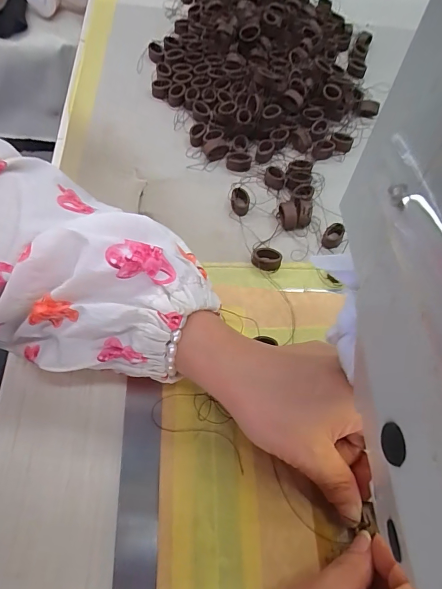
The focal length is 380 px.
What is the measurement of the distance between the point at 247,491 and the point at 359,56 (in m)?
0.474

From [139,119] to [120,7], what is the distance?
0.200m

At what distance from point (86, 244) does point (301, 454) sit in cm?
14.5

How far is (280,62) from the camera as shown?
1.419 feet

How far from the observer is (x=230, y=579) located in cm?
18.3

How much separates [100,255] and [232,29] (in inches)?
13.92

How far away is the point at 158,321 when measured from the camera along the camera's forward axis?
0.189 m

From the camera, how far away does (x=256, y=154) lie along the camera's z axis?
353mm

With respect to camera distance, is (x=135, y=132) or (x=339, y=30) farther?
(x=339, y=30)

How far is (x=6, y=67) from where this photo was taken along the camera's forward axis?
59.4 cm

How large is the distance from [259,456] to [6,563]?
144 millimetres

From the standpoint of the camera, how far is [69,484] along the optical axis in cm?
20.8

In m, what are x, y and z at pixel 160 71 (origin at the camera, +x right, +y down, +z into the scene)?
(-0.060, -0.220, 0.408)

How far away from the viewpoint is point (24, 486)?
0.208 metres

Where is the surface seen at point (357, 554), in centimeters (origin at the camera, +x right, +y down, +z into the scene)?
(6.7, 12.8, 17.6)

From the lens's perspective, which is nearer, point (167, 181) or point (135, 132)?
point (167, 181)

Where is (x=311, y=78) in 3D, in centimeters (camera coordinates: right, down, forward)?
(8.8, -20.9, 39.7)

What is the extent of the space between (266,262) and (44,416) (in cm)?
18.1

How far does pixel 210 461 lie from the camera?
213 millimetres

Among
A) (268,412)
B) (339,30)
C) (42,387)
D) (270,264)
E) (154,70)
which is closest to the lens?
(268,412)

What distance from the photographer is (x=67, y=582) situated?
18.4cm

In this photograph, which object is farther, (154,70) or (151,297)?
(154,70)

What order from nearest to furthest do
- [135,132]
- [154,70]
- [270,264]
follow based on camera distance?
[270,264], [135,132], [154,70]
